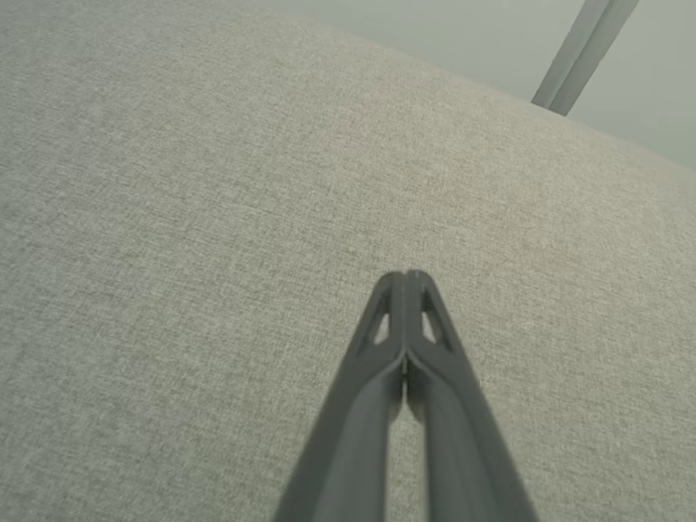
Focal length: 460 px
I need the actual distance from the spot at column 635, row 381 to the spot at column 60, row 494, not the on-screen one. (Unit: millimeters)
216
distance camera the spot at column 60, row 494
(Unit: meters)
0.126
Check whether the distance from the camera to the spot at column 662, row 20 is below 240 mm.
no
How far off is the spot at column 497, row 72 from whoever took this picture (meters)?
0.677
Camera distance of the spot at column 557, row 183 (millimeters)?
286
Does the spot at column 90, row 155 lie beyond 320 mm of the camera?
no
